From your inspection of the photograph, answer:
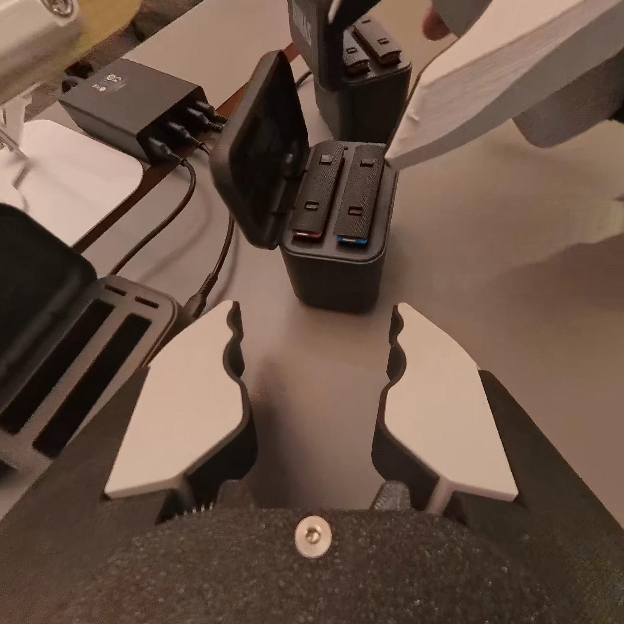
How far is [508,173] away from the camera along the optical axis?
8.18 inches

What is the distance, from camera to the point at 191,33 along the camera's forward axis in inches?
13.72

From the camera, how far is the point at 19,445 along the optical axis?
0.348 ft

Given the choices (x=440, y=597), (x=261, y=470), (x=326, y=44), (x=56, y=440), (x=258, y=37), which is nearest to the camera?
(x=440, y=597)

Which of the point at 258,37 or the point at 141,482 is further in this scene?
the point at 258,37

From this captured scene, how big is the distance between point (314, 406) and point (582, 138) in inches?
10.20

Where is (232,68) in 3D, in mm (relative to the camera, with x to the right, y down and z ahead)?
(-75, -230, 306)

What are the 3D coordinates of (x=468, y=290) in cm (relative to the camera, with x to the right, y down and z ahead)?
(8.8, -1.1, 17.0)

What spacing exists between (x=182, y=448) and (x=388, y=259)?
0.505ft

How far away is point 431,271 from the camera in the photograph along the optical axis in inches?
7.03

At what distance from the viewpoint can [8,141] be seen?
244 millimetres

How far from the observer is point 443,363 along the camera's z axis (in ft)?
0.297

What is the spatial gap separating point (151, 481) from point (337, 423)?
3.87 inches

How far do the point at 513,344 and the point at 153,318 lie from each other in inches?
6.68

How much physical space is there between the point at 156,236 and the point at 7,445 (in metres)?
0.145

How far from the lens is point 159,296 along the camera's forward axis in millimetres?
130

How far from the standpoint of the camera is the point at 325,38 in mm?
166

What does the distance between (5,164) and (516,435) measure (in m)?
0.378

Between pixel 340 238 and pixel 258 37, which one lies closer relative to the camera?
pixel 340 238

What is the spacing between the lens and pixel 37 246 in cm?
12.3

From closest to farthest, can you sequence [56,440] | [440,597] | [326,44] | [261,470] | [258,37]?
[440,597]
[56,440]
[261,470]
[326,44]
[258,37]

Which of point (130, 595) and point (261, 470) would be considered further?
point (261, 470)

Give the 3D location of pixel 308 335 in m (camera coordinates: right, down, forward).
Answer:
(-0.002, 0.014, 0.168)
